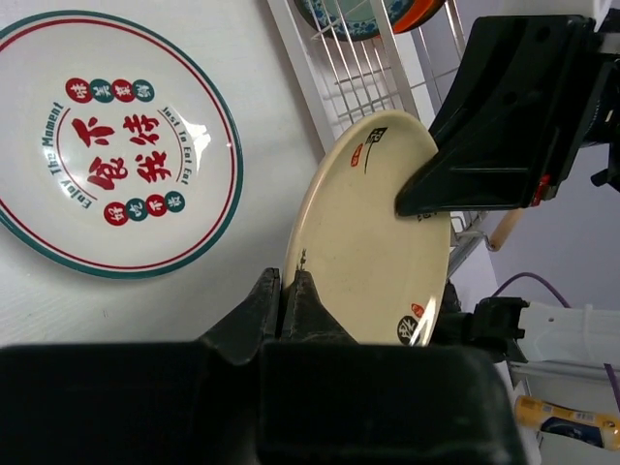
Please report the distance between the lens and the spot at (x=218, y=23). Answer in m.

0.391

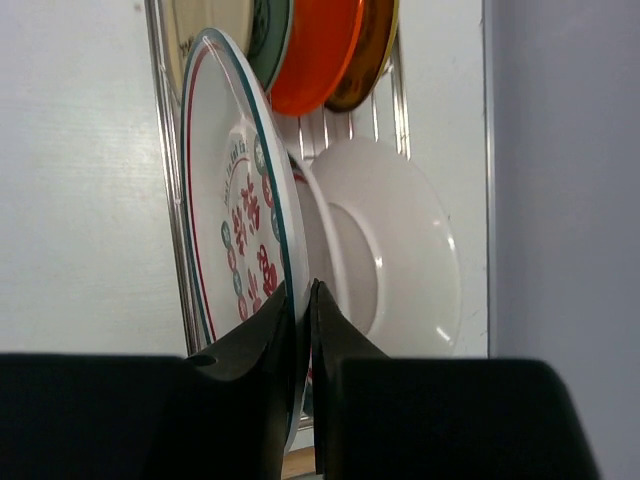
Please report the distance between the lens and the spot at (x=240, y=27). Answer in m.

0.249

